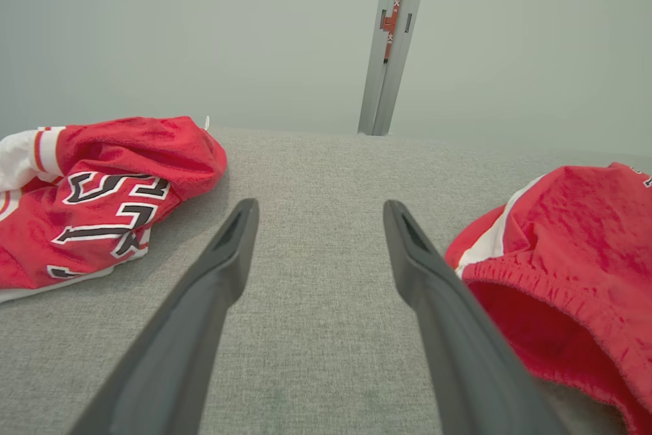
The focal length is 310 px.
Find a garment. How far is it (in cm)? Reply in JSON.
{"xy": [81, 183], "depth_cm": 18.8}
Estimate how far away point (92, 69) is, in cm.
63.9
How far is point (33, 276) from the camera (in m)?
0.179
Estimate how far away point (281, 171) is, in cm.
32.3
